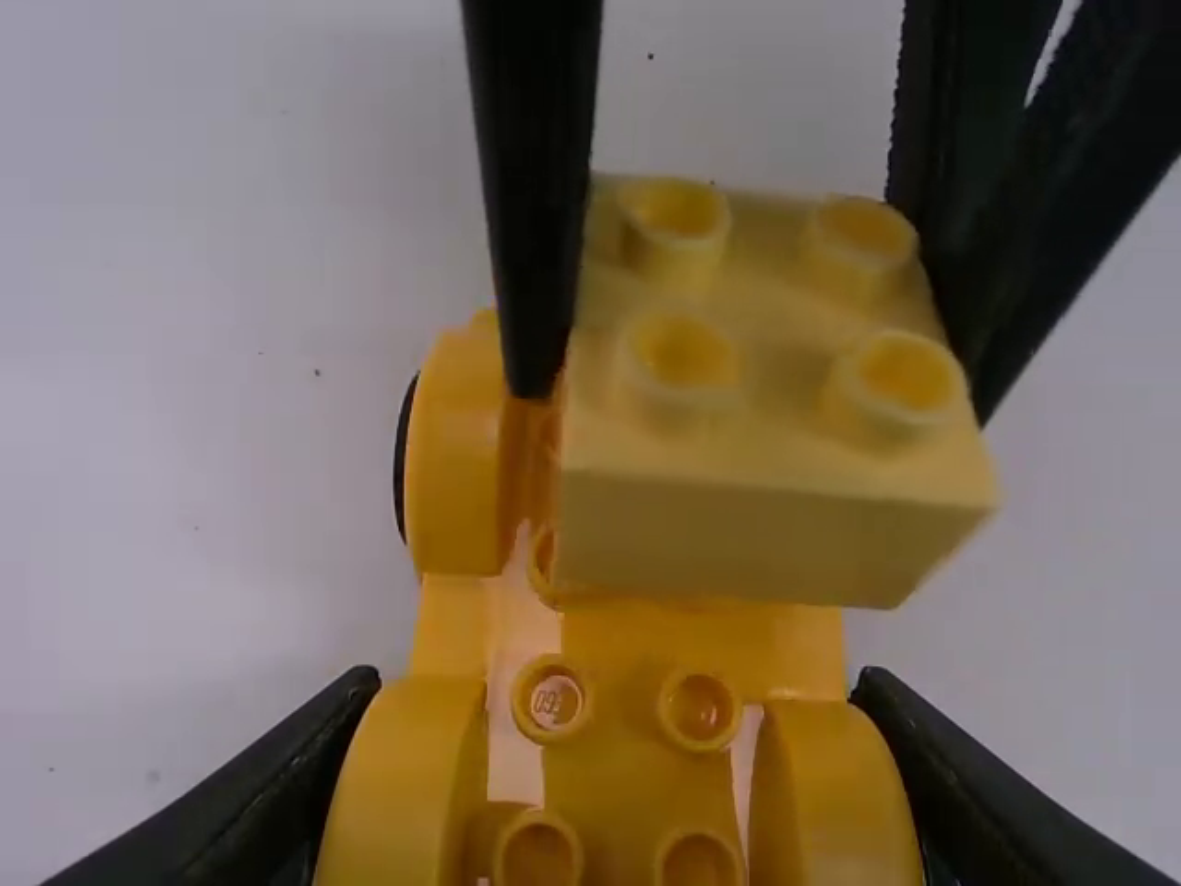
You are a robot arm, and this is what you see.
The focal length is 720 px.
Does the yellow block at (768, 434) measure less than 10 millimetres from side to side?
no

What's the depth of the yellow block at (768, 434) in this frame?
The depth is 55 millimetres.

